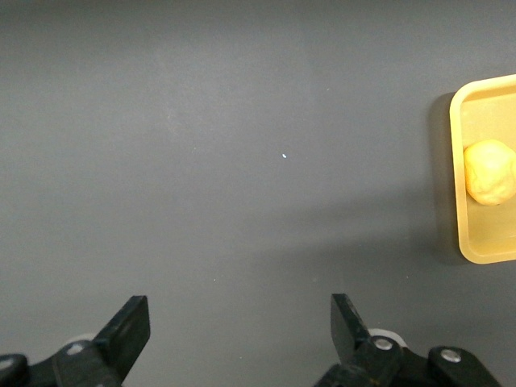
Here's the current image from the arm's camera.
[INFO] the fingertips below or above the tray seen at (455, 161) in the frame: Below.
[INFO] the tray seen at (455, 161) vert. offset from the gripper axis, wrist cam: Up by 9 centimeters.
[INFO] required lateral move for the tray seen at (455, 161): Right.
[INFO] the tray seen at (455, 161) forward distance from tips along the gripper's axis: 28 centimeters.
